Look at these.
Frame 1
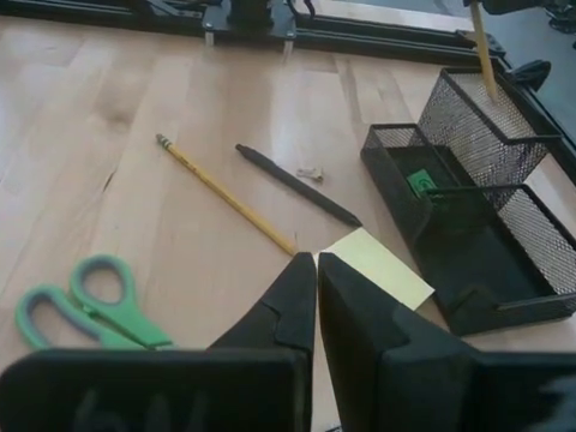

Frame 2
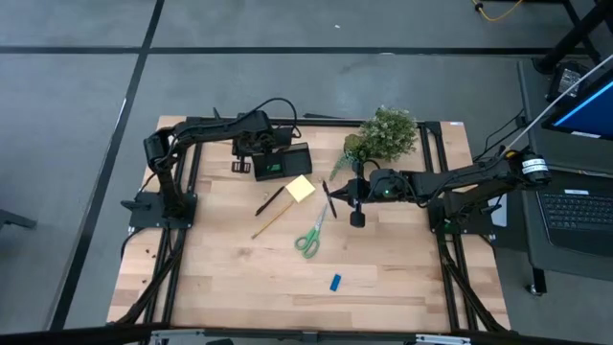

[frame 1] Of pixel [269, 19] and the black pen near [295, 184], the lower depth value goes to the black pen near [295, 184].
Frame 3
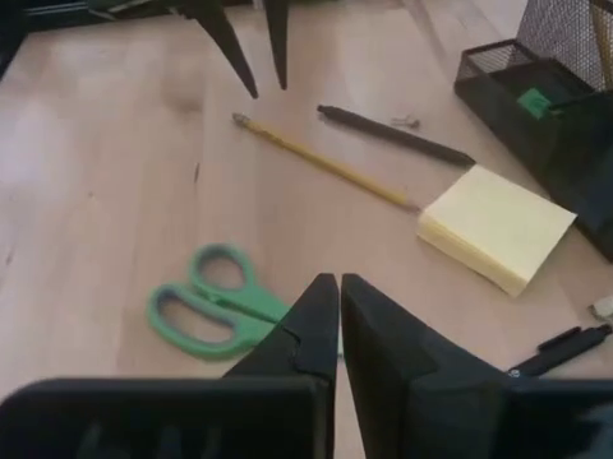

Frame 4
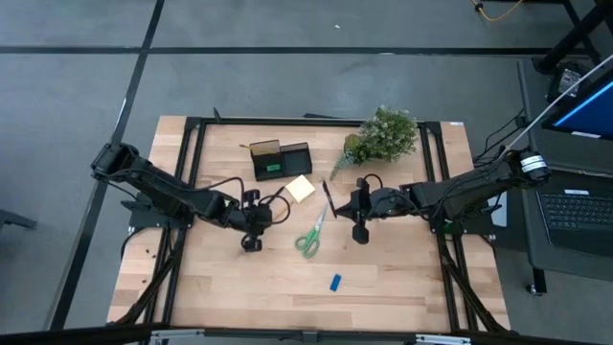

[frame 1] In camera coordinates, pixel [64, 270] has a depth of 10.8 inches.
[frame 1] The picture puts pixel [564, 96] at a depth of 95.2 inches.
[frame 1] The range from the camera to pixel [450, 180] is 14.9 inches.
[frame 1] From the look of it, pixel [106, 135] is 14.8 inches from the camera.
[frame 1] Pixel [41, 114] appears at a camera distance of 15.0 inches.
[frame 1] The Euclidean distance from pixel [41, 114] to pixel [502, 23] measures 141.2 inches.
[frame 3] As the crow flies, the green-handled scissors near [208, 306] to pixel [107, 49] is 14.9 inches.
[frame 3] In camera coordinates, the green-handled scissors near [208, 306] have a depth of 10.2 inches.
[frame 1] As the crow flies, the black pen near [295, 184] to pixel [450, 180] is 5.9 inches.
